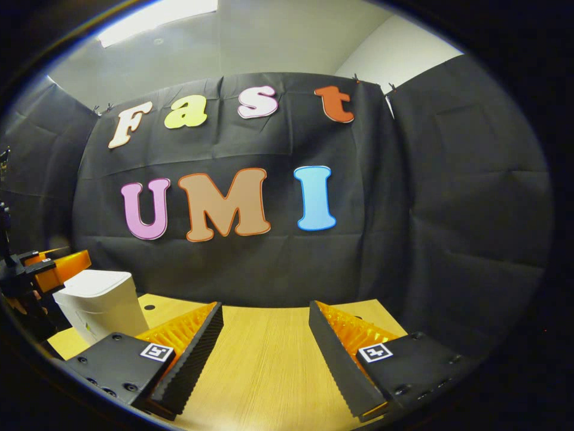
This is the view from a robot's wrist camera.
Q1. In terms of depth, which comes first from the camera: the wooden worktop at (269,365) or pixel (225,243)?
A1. The wooden worktop at (269,365)

